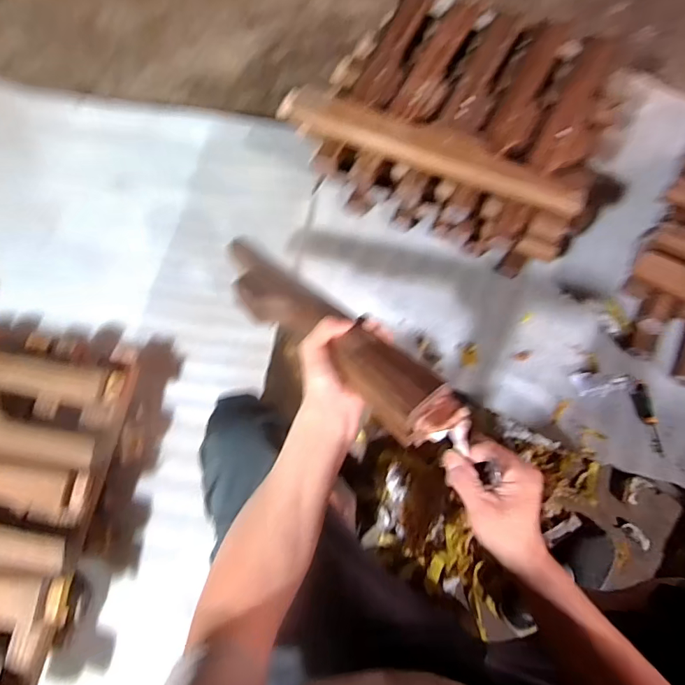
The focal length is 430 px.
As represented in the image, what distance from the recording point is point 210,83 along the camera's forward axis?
1397mm

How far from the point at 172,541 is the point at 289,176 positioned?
2.665ft

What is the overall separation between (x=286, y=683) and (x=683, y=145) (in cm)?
122.3

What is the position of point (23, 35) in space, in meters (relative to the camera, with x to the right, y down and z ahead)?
(-1.080, -1.040, 1.463)

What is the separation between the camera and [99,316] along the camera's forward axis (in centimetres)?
93.8

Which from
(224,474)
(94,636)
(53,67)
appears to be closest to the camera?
(224,474)

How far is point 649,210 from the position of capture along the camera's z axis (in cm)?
97.5

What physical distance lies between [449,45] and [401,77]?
0.490ft

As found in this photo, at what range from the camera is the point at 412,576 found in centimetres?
86.4

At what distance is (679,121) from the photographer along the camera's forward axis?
95.5cm

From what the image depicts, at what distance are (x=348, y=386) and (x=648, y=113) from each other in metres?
1.096

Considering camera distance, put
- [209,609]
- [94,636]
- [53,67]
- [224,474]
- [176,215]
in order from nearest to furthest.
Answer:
[209,609] < [224,474] < [94,636] < [176,215] < [53,67]

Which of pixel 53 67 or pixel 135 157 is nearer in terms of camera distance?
pixel 135 157

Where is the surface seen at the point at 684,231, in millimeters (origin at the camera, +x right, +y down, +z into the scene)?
(648, -210, 818)

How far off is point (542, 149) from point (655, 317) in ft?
1.209

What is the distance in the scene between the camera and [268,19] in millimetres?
1464

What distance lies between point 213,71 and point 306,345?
1342 millimetres

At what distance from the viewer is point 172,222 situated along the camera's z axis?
3.386 feet

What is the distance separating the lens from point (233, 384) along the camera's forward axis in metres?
0.840

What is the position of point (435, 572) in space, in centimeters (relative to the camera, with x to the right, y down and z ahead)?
(18.5, 45.8, 86.2)

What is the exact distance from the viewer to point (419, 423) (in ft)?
1.244

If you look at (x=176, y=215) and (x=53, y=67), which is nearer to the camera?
(x=176, y=215)

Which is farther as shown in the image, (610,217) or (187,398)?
(610,217)
